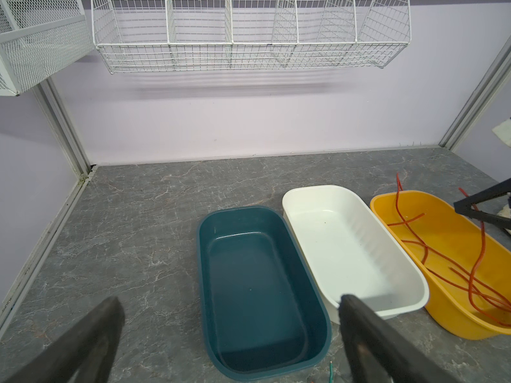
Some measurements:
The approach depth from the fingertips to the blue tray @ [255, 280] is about 21.1 cm.
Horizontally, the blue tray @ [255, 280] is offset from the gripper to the right.
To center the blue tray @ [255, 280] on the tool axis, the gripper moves 5.4 cm right and 22.2 cm down.
